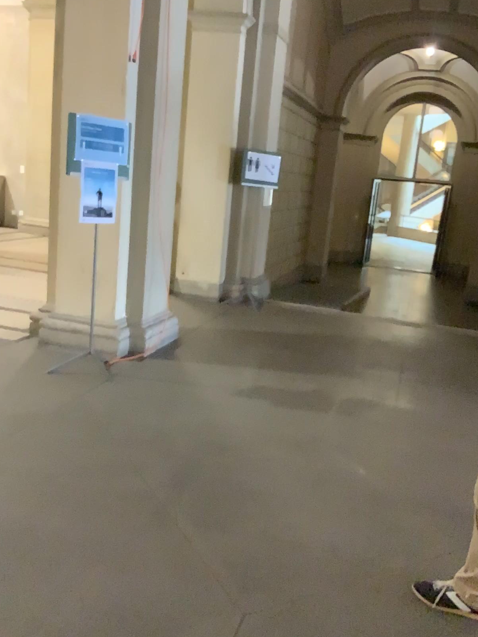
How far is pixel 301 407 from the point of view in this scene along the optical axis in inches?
174

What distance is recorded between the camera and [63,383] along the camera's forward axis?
4409 millimetres

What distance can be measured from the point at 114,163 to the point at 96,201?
12.2 inches

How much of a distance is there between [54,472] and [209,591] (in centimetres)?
115

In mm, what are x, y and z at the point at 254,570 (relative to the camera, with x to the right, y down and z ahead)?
(60, 1004, 2556)

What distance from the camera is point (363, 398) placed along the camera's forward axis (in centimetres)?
466

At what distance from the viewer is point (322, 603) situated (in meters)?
2.39

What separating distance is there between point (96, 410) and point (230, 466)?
1.05 metres

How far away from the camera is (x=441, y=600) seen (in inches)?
96.4

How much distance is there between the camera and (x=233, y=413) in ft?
13.8

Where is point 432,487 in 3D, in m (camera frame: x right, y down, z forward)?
(1.03, 0.90, 3.41)

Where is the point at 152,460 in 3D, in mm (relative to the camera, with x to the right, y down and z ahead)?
(-457, 756, 3414)

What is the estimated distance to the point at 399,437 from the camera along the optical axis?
4.03m

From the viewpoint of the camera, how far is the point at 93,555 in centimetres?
256

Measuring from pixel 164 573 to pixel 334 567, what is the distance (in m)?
0.69

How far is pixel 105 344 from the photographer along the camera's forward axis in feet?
16.4

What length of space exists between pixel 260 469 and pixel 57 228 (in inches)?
93.1
